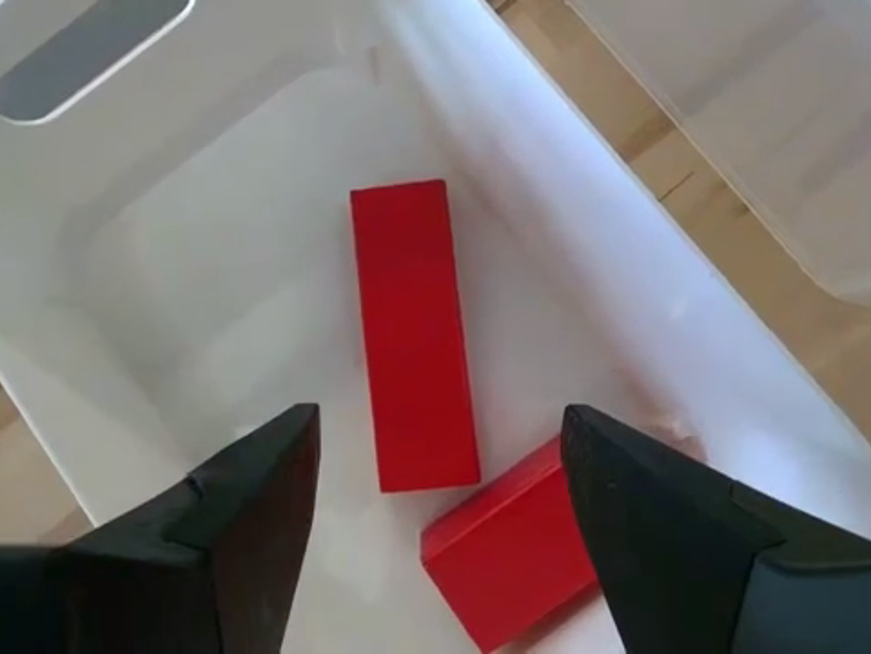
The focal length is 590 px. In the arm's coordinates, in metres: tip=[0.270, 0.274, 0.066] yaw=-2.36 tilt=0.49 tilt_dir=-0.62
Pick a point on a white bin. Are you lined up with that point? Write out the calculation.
White bin: pixel (86, 217)
Going straight down, the gripper lands at: (452, 427)
Error right in the picture ≈ -0.118 m
Error up in the picture ≈ 0.067 m
Picture right, in the arm's axes = (cos(yaw), sin(yaw)) = (cos(-2.36), sin(-2.36)) = (-0.710, -0.704)
Picture up, in the arm's axes = (-sin(yaw), cos(yaw)) = (0.704, -0.710)
Move = error right × picture right + error up × picture up = -0.118 × (-0.710, -0.704) + 0.067 × (0.704, -0.710) = (0.131, 0.036) m
New position = tip + move = (0.270, 0.274) + (0.131, 0.036) = (0.401, 0.310) m
Distance to move = √(0.131² + 0.036²) = 0.136 m
Lined up (within 0.02 m)? 0.136 ≥ 0.02, so no
